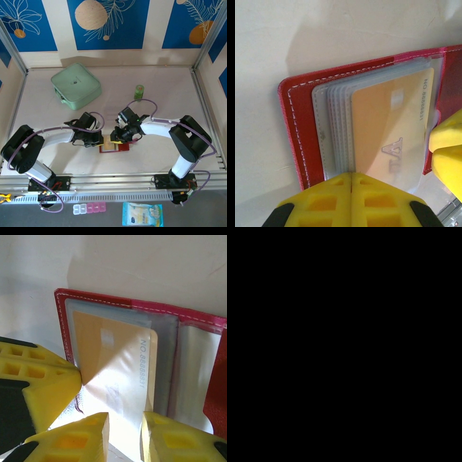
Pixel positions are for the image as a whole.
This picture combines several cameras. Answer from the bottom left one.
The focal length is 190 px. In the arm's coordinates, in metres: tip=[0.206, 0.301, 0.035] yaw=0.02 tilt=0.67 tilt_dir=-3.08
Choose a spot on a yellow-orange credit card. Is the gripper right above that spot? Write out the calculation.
Yellow-orange credit card: pixel (109, 357)
Spot straight below the gripper: (138, 409)
Error right in the picture ≈ -0.020 m
Error up in the picture ≈ 0.024 m
Picture right, in the arm's axes = (cos(yaw), sin(yaw)) = (cos(0.02), sin(0.02)) = (1.000, 0.020)
Picture up, in the arm's axes = (-sin(yaw), cos(yaw)) = (-0.020, 1.000)
Move = error right × picture right + error up × picture up = -0.020 × (1.000, 0.020) + 0.024 × (-0.020, 1.000) = (-0.020, 0.024) m
Goal = tip + move = (0.206, 0.301) + (-0.020, 0.024) = (0.186, 0.325) m
Distance to move = √((-0.020)² + 0.024²) = 0.031 m
Lined up (within 0.02 m)? 0.031 ≥ 0.02, so no
